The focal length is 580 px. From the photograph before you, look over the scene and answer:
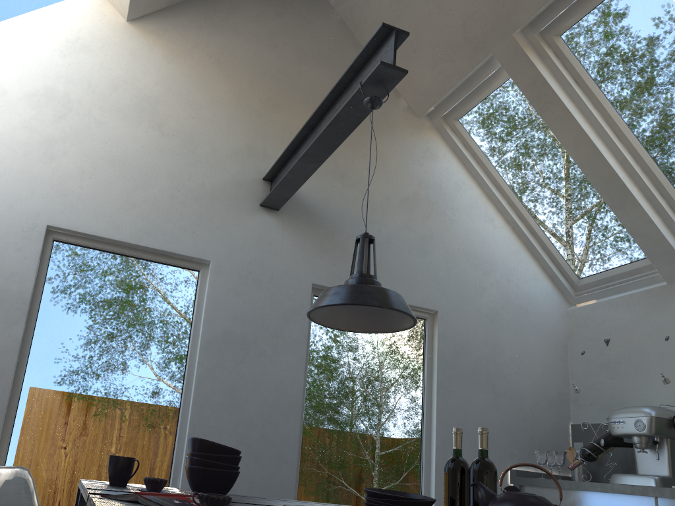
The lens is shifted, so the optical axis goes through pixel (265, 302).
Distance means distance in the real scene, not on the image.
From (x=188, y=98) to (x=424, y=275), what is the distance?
6.67ft

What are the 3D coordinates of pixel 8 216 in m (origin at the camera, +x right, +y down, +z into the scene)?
(-1.46, -0.49, 3.27)

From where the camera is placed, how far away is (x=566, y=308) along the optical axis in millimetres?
4521

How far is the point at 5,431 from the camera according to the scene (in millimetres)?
3067

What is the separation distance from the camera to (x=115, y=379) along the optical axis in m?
3.35

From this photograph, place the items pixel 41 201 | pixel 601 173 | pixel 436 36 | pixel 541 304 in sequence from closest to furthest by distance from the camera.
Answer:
pixel 41 201 → pixel 601 173 → pixel 436 36 → pixel 541 304

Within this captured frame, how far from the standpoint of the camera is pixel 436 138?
4.48 m

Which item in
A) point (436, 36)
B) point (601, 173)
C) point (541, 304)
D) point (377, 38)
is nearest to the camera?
point (377, 38)

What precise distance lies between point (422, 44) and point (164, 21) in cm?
180

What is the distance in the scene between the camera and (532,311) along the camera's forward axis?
440 cm

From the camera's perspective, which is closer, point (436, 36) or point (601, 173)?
point (601, 173)

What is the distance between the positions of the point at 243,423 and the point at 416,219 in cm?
199

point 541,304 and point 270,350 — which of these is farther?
point 541,304

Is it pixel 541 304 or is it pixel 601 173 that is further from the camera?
pixel 541 304

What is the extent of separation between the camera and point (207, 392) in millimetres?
3422

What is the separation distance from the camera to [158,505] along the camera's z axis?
4.86ft

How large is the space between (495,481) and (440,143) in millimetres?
3197

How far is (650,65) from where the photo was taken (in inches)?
128

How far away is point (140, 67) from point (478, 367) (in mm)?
3085

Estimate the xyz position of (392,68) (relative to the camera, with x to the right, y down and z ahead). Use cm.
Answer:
(54, -98, 241)

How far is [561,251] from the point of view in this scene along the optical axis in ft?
14.5

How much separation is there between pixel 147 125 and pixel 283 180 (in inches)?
38.4

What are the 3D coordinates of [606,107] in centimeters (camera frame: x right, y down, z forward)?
(210, -120, 354)
